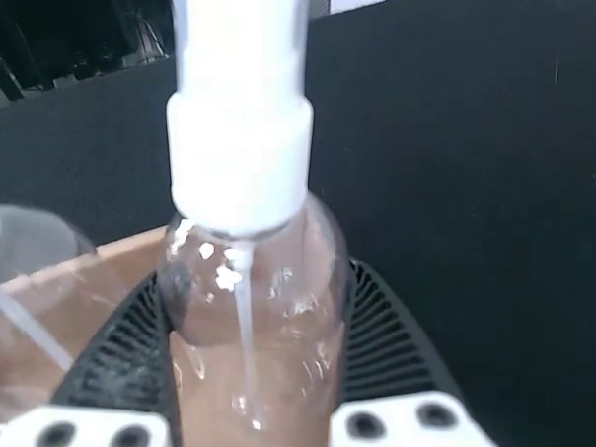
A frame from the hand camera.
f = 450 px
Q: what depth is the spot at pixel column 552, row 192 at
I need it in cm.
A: From where the picture was taken, the spot at pixel column 552, row 192 is about 21 cm away.
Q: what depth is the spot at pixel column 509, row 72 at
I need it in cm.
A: From where the picture was taken, the spot at pixel column 509, row 72 is about 26 cm away.
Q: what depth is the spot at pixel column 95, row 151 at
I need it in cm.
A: From where the picture was taken, the spot at pixel column 95, row 151 is about 24 cm away.
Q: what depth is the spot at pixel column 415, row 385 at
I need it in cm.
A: From where the picture was taken, the spot at pixel column 415, row 385 is about 9 cm away.
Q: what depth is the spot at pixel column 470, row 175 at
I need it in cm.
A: From where the picture was taken, the spot at pixel column 470, row 175 is about 22 cm away.
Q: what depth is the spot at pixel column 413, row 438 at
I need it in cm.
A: From where the picture was taken, the spot at pixel column 413, row 438 is about 8 cm away.
